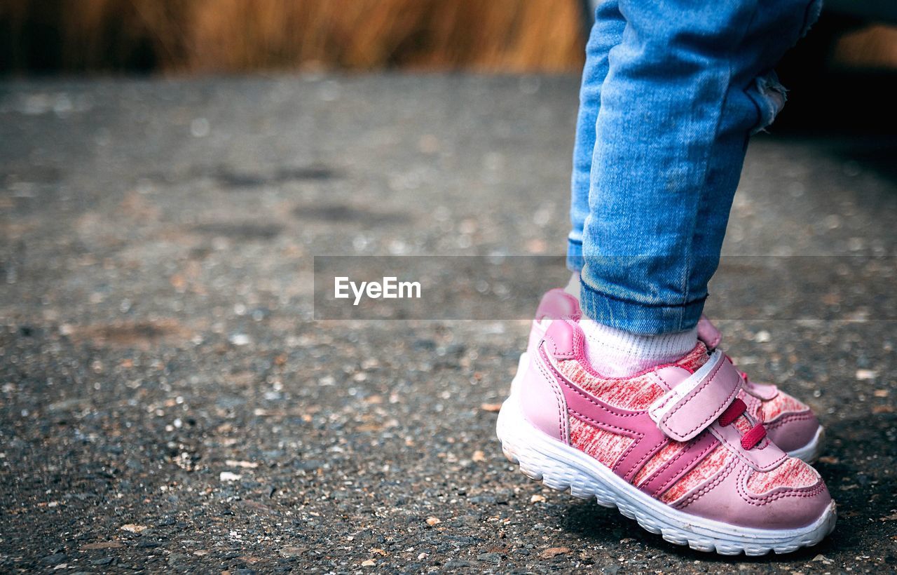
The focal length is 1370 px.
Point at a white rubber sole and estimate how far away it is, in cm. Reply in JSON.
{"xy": [631, 498], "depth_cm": 69.4}
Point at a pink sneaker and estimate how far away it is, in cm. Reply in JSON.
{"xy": [661, 449], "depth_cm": 69.0}
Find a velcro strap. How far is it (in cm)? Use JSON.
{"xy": [697, 399], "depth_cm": 68.4}
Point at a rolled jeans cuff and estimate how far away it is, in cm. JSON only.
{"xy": [639, 312], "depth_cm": 67.1}
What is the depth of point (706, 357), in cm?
69.7
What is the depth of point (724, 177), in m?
0.661
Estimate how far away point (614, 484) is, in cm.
69.3
